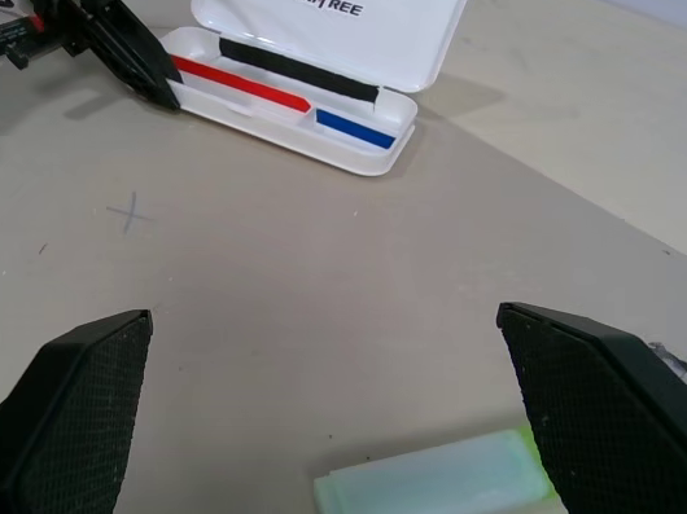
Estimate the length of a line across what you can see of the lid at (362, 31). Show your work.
True size ≈ 17.9 cm
Endpoints: (215, 31), (454, 31)
Apparent size = 454 - 215 = 239 px
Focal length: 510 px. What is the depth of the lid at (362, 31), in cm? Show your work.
Depth = focal length × true size / apparent size = 510 × 17.9 / 239 = 38.2 cm
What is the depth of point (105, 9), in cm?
33.4
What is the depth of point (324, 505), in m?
0.186
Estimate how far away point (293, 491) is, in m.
0.188
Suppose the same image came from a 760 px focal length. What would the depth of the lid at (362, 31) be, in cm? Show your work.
Depth = focal length × true size / apparent size = 760 × 17.9 / 239 = 56.9 cm
